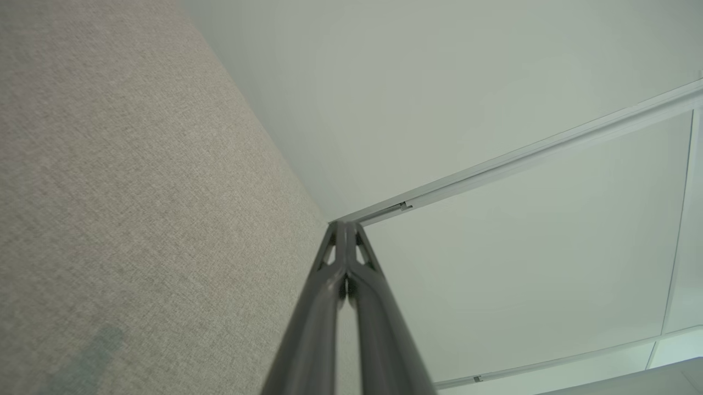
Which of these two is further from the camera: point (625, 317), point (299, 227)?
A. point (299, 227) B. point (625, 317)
B. point (625, 317)
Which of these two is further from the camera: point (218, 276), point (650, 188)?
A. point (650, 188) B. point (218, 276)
A. point (650, 188)
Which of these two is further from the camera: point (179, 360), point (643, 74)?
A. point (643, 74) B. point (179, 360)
A. point (643, 74)
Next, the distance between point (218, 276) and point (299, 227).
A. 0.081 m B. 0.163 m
B. 0.163 m
